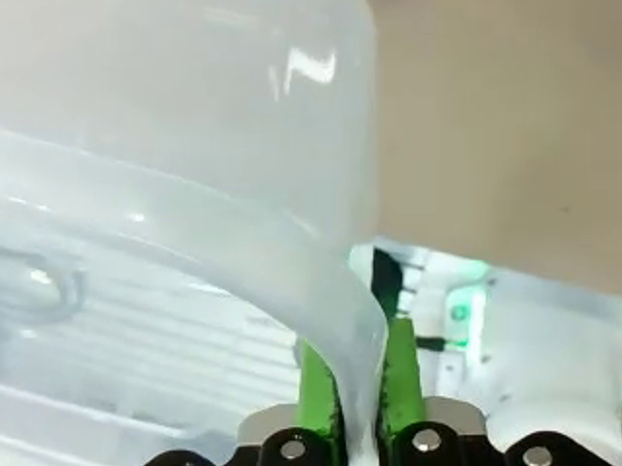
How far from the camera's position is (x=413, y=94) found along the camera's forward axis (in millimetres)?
353

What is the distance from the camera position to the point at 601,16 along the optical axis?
30.4 centimetres

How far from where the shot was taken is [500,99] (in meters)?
0.344

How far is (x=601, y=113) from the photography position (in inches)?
13.23

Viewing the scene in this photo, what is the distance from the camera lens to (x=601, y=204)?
37.1 cm

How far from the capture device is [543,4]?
307mm

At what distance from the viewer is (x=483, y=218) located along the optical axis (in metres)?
0.393

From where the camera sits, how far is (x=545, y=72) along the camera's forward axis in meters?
0.329

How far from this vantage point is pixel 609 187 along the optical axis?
36.3 centimetres

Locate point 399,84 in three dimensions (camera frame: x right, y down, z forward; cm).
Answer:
(4.5, -7.5, 35.1)

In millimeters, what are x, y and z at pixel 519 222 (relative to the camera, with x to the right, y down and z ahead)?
(119, -6, 390)

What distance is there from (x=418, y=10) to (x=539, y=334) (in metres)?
0.289

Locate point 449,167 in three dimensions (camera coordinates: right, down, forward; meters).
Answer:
(0.075, -0.035, 0.376)

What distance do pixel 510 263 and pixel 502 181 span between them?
0.196 feet
